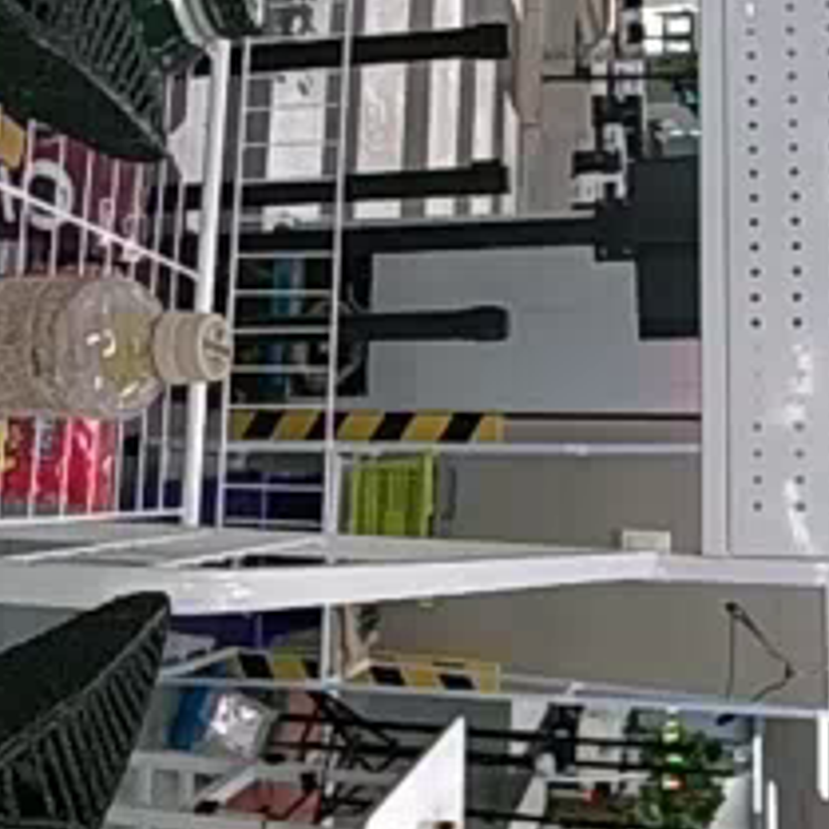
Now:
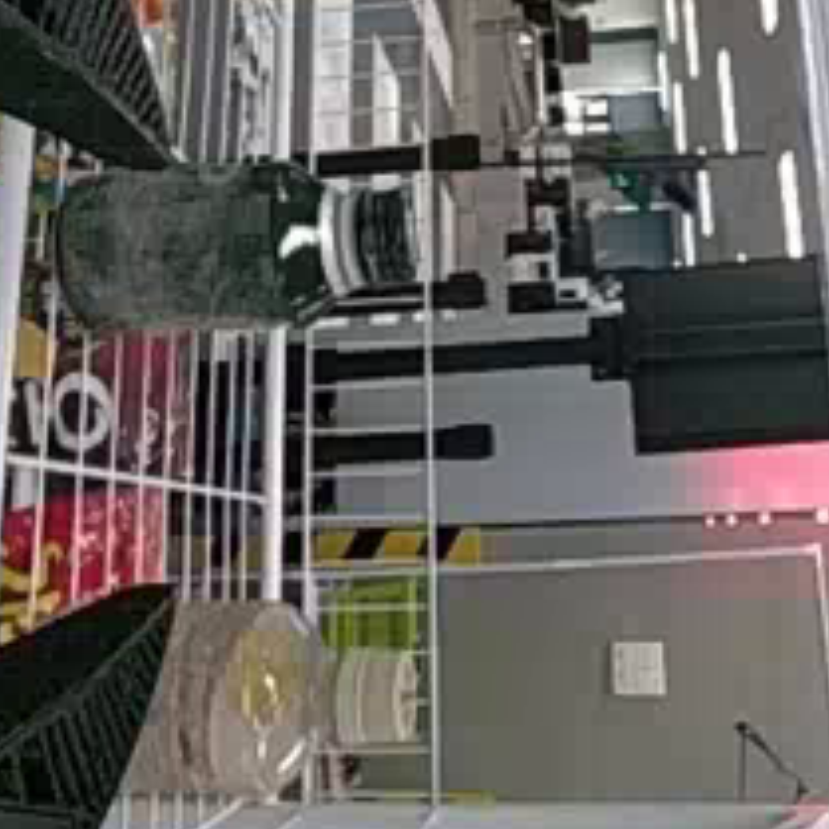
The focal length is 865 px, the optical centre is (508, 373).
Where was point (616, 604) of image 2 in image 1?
[630, 493]
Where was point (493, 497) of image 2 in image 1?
[508, 381]
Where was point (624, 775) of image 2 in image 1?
[626, 652]
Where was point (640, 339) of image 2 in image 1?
[644, 222]
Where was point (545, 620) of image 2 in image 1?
[559, 505]
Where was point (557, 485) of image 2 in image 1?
[578, 378]
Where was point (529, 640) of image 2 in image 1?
[543, 523]
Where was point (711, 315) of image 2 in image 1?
hidden
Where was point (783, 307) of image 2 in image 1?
hidden
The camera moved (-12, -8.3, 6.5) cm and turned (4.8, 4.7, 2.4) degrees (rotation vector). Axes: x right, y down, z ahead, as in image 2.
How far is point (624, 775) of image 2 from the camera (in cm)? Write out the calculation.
In image 1: (626, 652)
Lens distortion: small
With the camera's turn undone = (626, 652) rotated by (-4.8, -4.7, -2.4) degrees = (570, 728)
Shift in x = 570 − 624 = -54 px
Pixels from centre = 570 − 508 = 62 px
Depth = (focal length × move right − pixels from centre × move ahead) / shift = (865 × (-12) − 62 × 6.5) / (-54) = (-10380 − 403) / (-54) = -10783 / (-54) = 199.7 cm
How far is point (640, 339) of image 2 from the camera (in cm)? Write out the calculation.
In image 1: (644, 222)
Lens distortion: small
With the camera's turn undone = (644, 222) rotated by (-4.8, -4.7, -2.4) degrees = (566, 293)
Shift in x = 566 − 640 = -74 px
Pixels from centre = 566 − 508 = 58 px
Depth = (focal length × move right − pixels from centre × move ahead) / shift = (865 × (-12) − 58 × 6.5) / (-74) = (-10380 − 377) / (-74) = -10757 / (-74) = 145.4 cm
